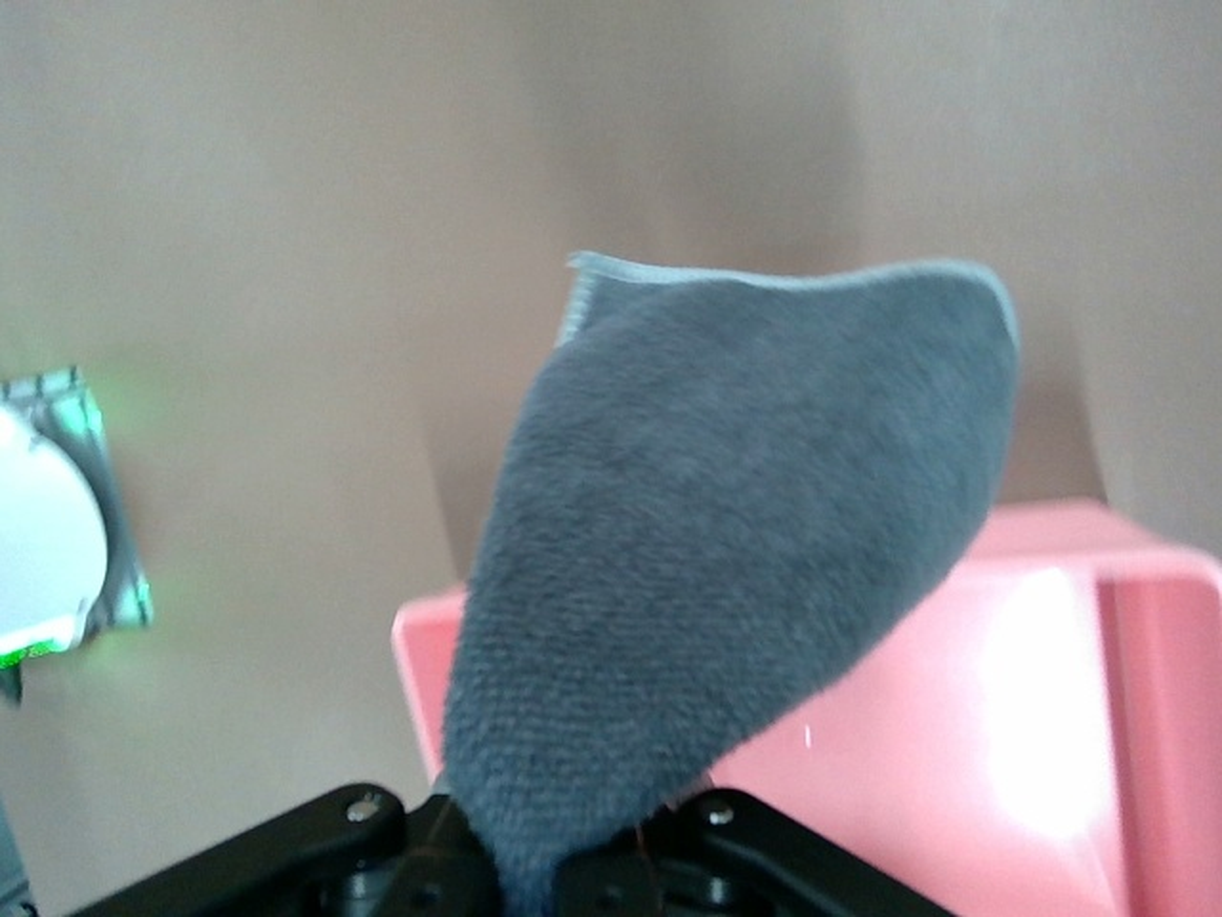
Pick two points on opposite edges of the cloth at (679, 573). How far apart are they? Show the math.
Actual size: about 7.3 cm
Edges: (488, 522), (890, 630)
Apparent size = sqrt((890 - 488)^2 + (630 - 522)^2) = 416 px
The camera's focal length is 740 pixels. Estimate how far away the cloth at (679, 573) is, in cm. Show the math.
Distance = focal length * actual size / apparent size = 740 * 7.3 / 416 = 13.0 cm
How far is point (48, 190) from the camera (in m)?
0.494
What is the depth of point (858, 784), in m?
0.397
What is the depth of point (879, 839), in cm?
40.0
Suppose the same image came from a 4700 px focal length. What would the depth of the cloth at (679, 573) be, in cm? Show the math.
Distance = focal length * actual size / apparent size = 4700 * 7.3 / 416 = 82.5 cm
